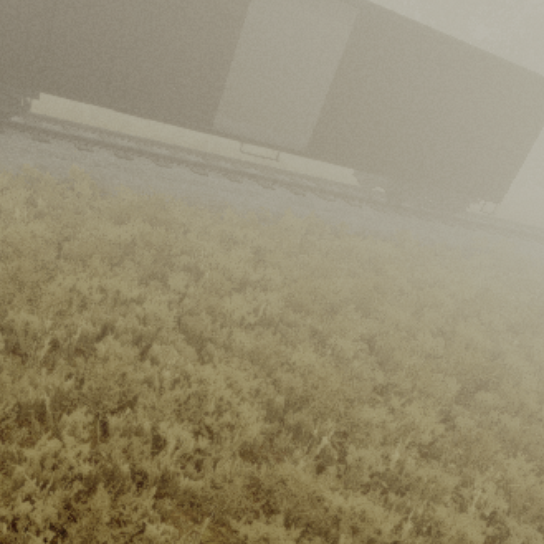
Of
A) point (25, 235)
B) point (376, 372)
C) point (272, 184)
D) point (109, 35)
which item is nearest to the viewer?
point (25, 235)

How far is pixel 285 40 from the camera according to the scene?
1606 centimetres

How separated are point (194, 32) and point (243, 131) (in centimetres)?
315

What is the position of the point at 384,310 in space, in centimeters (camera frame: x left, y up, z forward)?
(-192, -70, 992)

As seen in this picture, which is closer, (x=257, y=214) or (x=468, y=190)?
(x=257, y=214)

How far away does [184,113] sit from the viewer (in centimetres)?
1199

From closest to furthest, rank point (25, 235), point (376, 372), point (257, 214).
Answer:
1. point (25, 235)
2. point (376, 372)
3. point (257, 214)

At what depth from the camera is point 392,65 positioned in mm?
14160

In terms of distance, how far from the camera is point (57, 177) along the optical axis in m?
10.3

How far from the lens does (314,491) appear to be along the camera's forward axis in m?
4.88

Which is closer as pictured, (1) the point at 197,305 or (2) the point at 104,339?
(2) the point at 104,339

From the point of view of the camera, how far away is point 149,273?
26.8 ft

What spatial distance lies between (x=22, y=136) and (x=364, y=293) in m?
8.03

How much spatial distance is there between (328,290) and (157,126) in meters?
14.2

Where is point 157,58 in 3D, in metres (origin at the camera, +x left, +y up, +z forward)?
(2.47, 4.51, 11.16)

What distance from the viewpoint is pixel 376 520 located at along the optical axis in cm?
453

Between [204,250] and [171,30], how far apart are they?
4.95 metres

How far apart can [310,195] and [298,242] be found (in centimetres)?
399

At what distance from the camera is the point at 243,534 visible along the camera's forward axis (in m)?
3.88

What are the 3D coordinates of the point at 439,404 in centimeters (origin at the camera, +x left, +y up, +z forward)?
(-224, -185, 778)

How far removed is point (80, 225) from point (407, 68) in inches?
388

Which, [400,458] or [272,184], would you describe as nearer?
[400,458]

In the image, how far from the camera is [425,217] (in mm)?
18530
